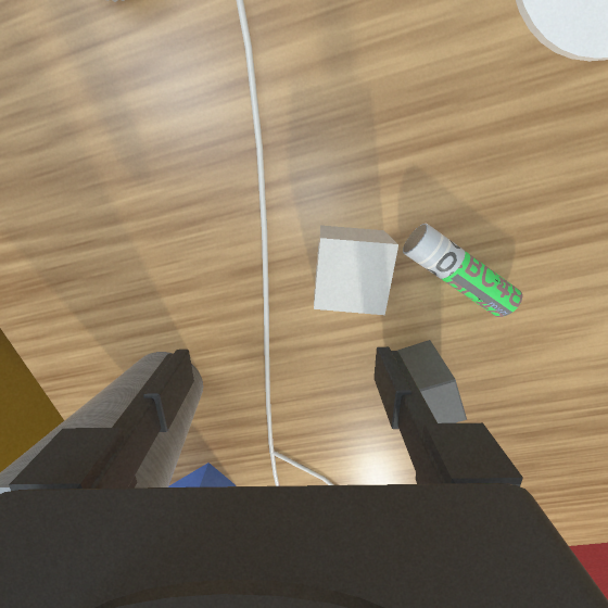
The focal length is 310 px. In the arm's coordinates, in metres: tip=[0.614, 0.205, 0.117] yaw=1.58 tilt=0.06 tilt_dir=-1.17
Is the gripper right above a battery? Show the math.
Battery: at (461, 270)
Going straight down, the gripper lands at: (291, 321)
Offset right in the picture ≈ 0.088 m
Offset up in the picture ≈ 0.038 m
Picture right, in the arm's axes = (cos(yaw), sin(yaw)) = (cos(1.58), sin(1.58)) = (-0.009, 1.000)
Picture up, in the arm's axes = (-sin(yaw), cos(yaw)) = (-1.000, -0.009)
Move = offset right * picture right + offset up * picture up = 0.088 * (-0.009, 1.000) + 0.038 * (-1.000, -0.009) = (-0.039, 0.088) m
Target = tip + move = (0.614, 0.205) + (-0.039, 0.088) = (0.575, 0.293) m
Length of the move = sqrt((-0.039)^2 + 0.088^2) = 0.096 m
Lined up (within 0.02 m)? 0.096 >= 0.02, so no
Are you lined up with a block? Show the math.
Block: at (354, 269)
Going straight down, the gripper lands at: (291, 321)
Offset right in the picture ≈ 0.032 m
Offset up in the picture ≈ 0.044 m
Picture right, in the arm's axes = (cos(yaw), sin(yaw)) = (cos(1.58), sin(1.58)) = (-0.009, 1.000)
Picture up, in the arm's axes = (-sin(yaw), cos(yaw)) = (-1.000, -0.009)
Move = offset right * picture right + offset up * picture up = 0.032 * (-0.009, 1.000) + 0.044 * (-1.000, -0.009) = (-0.044, 0.032) m
Target = tip + move = (0.614, 0.205) + (-0.044, 0.032) = (0.570, 0.237) m
Length of the move = sqrt((-0.044)^2 + 0.032^2) = 0.054 m
Lined up (within 0.02 m)? 0.054 >= 0.02, so no
